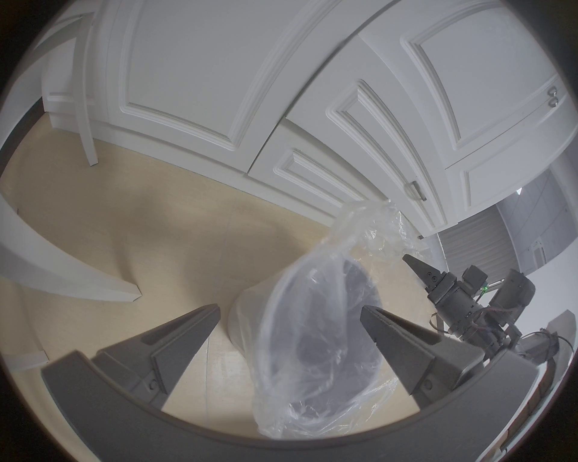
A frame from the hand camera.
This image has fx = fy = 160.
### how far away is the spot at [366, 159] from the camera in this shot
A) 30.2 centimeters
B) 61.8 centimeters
A)

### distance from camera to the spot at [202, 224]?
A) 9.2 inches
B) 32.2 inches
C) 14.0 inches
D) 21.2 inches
C)

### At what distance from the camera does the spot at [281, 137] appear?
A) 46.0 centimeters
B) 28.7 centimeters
B)

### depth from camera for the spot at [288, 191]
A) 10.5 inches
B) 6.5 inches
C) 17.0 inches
C)

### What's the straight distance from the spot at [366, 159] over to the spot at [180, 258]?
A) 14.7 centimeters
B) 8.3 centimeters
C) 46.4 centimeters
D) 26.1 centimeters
C)

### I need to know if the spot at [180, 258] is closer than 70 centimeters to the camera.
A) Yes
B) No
A)

